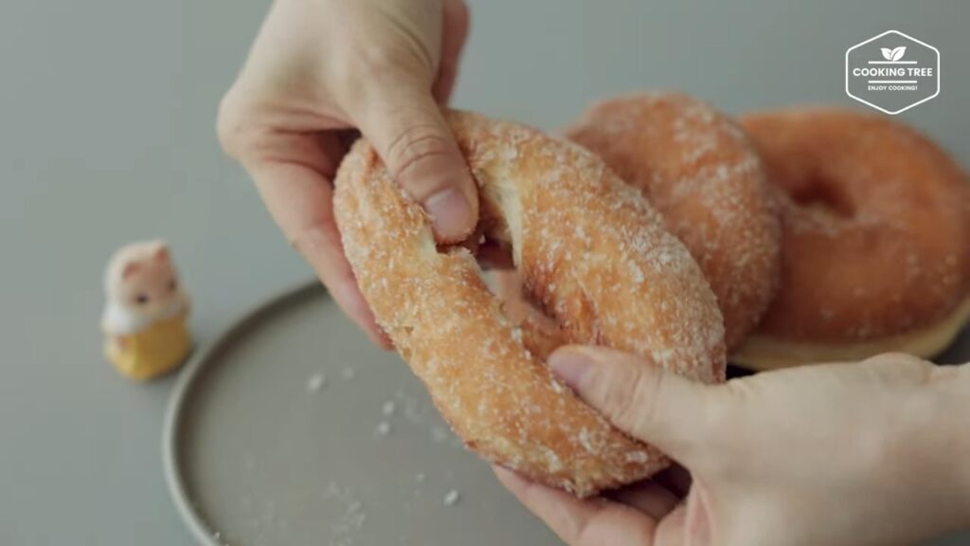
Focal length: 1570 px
Guess how far the small cat figurine at (145, 312) is from the lens.
0.445 m
Can u tell how long the small cat figurine at (145, 312) is
0.039 m
How wide should I open the fingers to get around the small cat figurine at (145, 312)?
0.025 m
Along whichever side is longest, how long is the sugar-coated donut at (564, 272)?
0.103 m
Taking depth into account, what's the distance between the sugar-coated donut at (564, 272) and the small cat figurine at (145, 312)?
0.136 m
